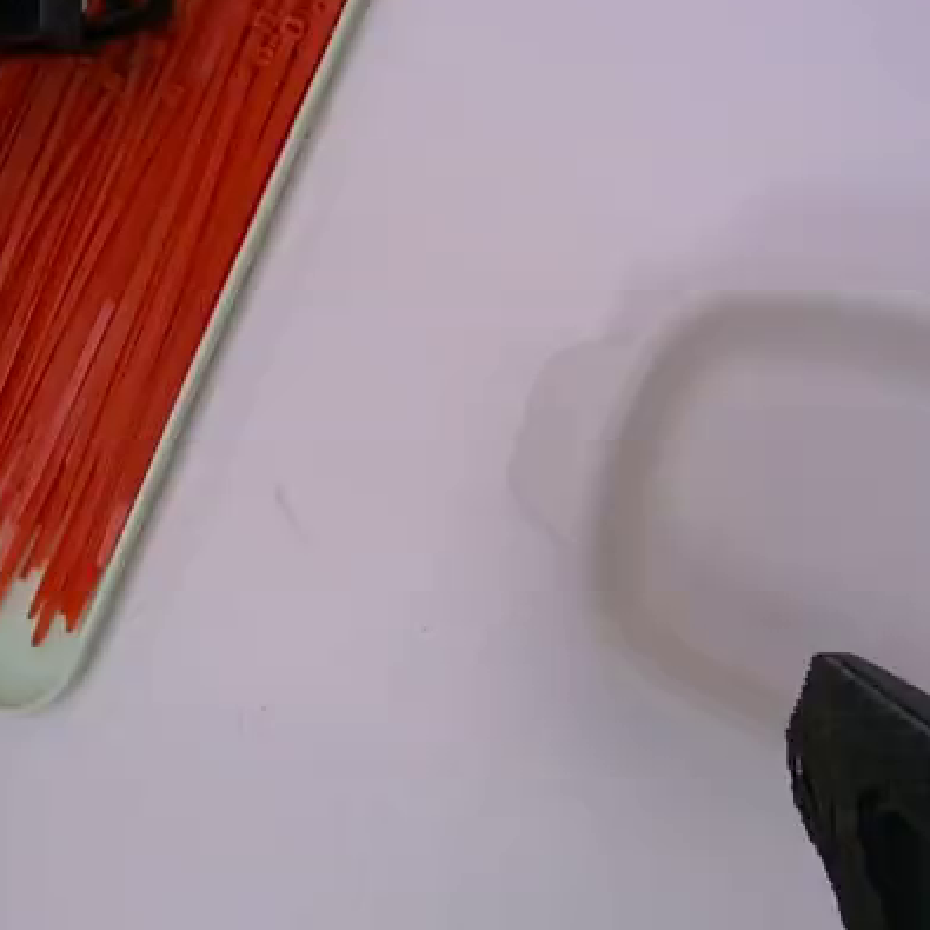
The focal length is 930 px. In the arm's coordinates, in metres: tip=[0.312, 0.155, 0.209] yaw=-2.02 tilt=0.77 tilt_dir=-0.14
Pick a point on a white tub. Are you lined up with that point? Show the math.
White tub: pixel (846, 486)
Spot straight below the gripper: (565, 652)
Offset right in the picture ≈ 0.096 m
Offset up in the picture ≈ 0.053 m
Picture right, in the arm's axes = (cos(yaw), sin(yaw)) = (cos(-2.02), sin(-2.02)) = (-0.434, -0.901)
Picture up, in the arm's axes = (-sin(yaw), cos(yaw)) = (0.901, -0.434)
Move = offset right × picture right + offset up × picture up = 0.096 × (-0.434, -0.901) + 0.053 × (0.901, -0.434) = (0.006, -0.109) m
New position = tip + move = (0.312, 0.155) + (0.006, -0.109) = (0.318, 0.046) m
Length of the move = √(0.006² + (-0.109)²) = 0.109 m
Lined up (within 0.02 m)? 0.109 ≥ 0.02, so no
